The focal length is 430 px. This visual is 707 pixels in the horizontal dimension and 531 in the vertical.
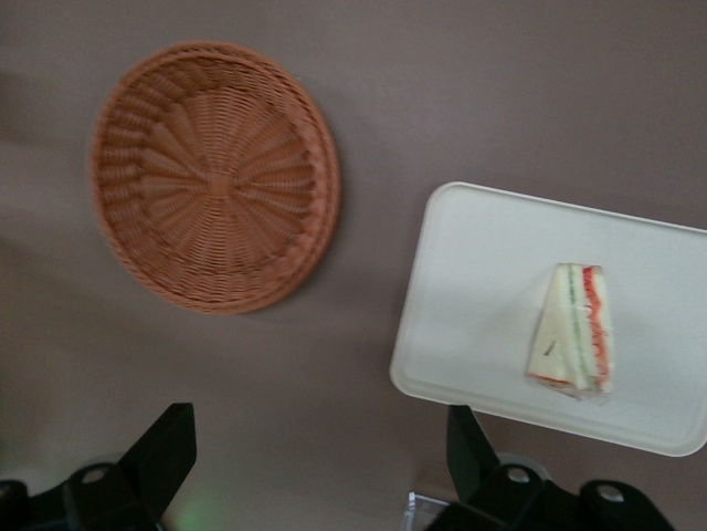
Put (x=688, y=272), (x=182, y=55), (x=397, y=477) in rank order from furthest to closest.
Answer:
(x=397, y=477) → (x=688, y=272) → (x=182, y=55)

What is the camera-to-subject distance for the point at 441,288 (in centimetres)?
51.1

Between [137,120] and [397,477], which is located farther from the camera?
[397,477]

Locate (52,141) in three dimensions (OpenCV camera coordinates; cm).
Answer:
(-38.7, -16.6, 54.2)

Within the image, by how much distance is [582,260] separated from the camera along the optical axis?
0.48m

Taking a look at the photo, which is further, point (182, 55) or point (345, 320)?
point (345, 320)

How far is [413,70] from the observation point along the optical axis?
0.47 m

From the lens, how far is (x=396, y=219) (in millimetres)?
503

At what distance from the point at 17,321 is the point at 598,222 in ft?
2.52

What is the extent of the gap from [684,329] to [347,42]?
49.7 centimetres

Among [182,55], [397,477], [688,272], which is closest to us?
[182,55]

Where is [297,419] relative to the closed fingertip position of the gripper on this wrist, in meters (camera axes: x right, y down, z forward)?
(-0.067, 0.146, 0.409)

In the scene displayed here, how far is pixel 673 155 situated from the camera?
0.45m

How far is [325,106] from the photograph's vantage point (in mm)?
489

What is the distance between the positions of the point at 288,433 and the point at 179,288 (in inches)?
9.51

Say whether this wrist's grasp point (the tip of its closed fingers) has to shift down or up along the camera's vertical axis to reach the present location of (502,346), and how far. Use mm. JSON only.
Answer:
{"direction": "down", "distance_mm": 38}

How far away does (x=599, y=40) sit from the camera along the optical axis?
441 millimetres

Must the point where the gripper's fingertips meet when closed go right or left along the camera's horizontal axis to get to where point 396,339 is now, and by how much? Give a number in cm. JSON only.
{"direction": "right", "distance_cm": 6.1}

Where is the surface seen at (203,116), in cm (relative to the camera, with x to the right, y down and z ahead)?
(-17.8, -18.0, 49.9)

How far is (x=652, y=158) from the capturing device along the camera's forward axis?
45.6 cm

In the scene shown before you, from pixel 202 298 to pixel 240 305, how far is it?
0.05 m

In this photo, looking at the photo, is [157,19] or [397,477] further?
[397,477]

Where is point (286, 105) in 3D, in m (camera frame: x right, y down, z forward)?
(-0.076, -0.179, 0.463)

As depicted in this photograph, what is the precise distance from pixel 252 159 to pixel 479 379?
14.99 inches

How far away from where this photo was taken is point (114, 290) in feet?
1.87

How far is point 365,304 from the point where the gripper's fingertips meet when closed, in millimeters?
366

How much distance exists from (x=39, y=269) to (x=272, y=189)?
35.5cm
